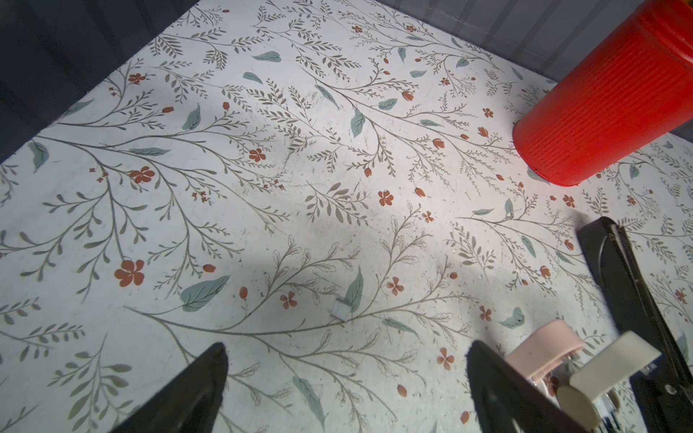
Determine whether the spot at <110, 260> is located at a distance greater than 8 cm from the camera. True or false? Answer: True.
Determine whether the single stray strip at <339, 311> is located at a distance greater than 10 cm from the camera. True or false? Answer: True.
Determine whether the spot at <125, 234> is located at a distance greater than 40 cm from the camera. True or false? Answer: False.
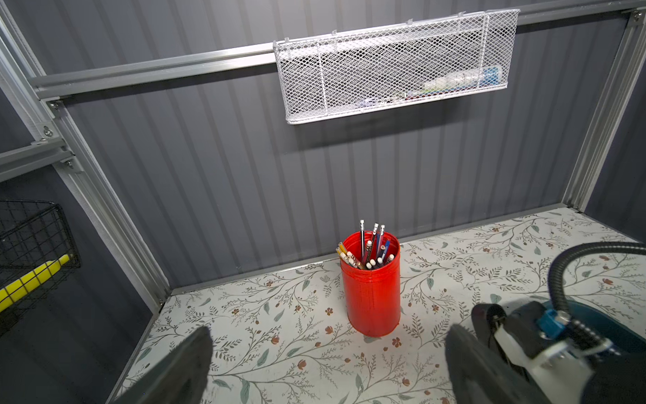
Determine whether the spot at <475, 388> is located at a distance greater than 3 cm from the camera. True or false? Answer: True.
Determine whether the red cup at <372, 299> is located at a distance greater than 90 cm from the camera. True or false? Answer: False.
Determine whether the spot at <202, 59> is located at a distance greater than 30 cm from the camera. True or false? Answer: True.
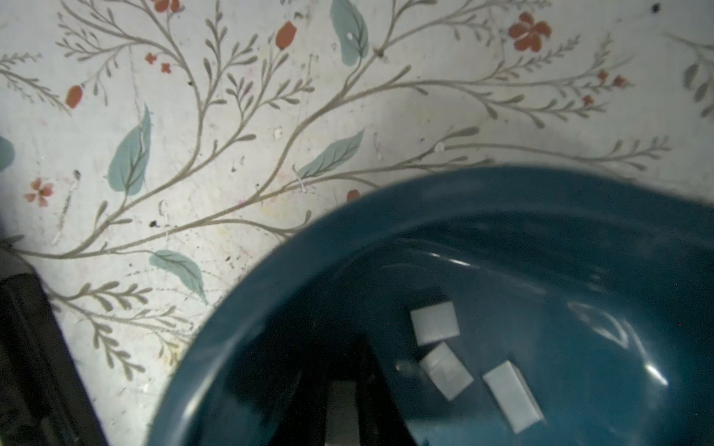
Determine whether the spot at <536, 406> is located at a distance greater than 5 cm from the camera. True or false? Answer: True.
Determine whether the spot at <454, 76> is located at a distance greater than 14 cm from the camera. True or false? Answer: False.
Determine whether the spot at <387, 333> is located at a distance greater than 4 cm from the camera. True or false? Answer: True.
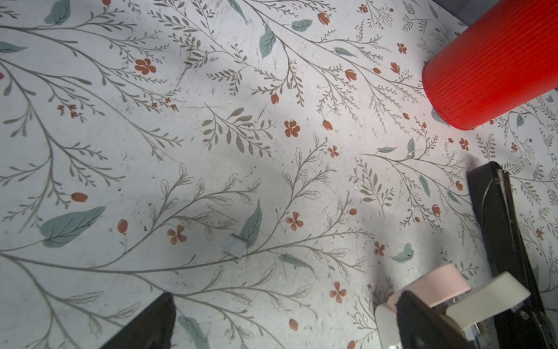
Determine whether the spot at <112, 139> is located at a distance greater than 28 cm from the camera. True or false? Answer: False.
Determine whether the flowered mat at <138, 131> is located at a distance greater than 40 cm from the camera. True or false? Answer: False.
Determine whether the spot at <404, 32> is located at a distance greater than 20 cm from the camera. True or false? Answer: True.
